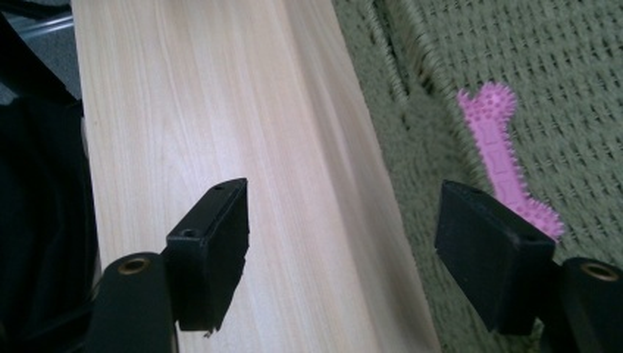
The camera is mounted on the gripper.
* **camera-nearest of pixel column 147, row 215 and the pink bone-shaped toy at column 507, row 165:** The pink bone-shaped toy at column 507, row 165
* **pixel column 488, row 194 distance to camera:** 88 mm
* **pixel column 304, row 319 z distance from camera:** 224 mm
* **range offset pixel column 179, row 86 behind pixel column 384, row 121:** 58 mm
